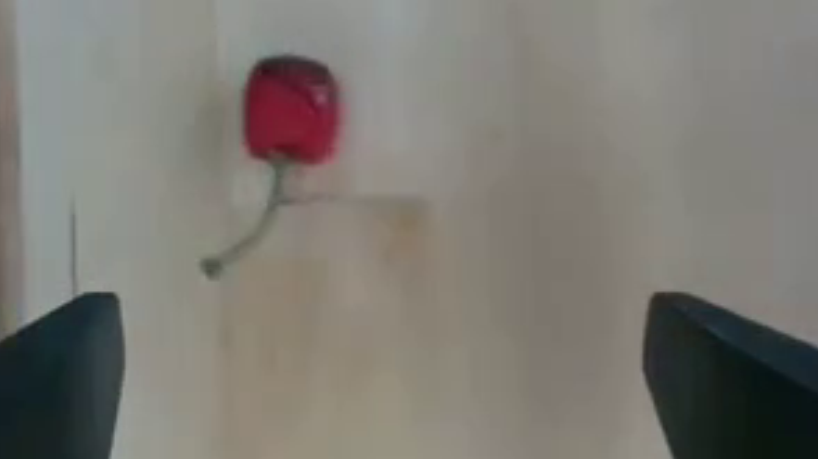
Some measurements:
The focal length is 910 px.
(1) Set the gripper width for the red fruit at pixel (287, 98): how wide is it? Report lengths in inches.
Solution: roughly 0.7in
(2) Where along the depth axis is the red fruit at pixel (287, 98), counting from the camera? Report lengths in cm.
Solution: Estimated at 18.0cm.
